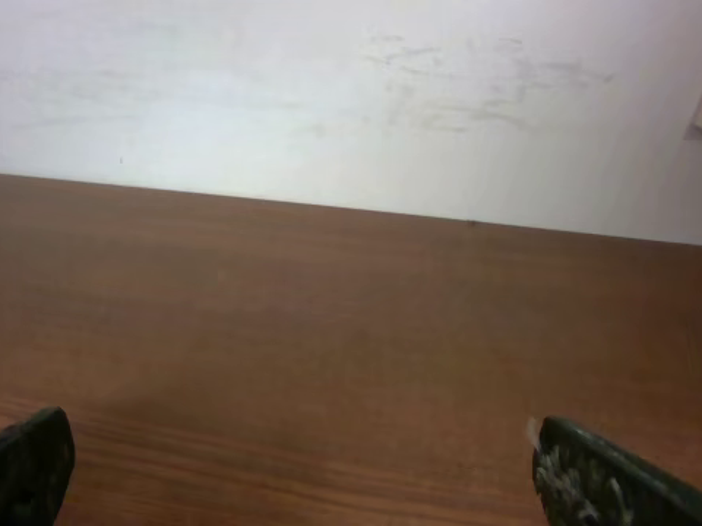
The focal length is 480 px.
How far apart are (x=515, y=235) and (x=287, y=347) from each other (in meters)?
0.351

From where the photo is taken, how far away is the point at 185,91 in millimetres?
564

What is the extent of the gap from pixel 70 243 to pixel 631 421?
1.728ft

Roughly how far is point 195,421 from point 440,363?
0.621 feet

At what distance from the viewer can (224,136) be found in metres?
0.590

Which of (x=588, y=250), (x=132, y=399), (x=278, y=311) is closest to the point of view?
(x=132, y=399)

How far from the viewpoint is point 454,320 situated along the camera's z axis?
0.431 m

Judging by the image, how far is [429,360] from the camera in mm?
381

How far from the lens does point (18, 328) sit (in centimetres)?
35.8

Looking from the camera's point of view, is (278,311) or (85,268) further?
(85,268)

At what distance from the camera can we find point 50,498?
0.082 metres

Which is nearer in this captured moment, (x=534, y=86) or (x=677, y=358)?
(x=677, y=358)

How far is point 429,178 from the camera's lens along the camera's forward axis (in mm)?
604

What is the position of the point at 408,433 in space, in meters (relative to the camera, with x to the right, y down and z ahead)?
(0.037, 0.111, 0.314)

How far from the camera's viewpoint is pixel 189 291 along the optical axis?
42.7 centimetres

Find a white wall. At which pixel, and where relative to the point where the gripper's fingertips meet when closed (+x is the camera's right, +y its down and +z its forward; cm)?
[281, 88], offset (-7.4, -24.2, 46.3)

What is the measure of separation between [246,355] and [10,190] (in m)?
0.462

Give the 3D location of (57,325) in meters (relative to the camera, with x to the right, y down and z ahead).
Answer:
(-0.240, 0.051, 0.366)
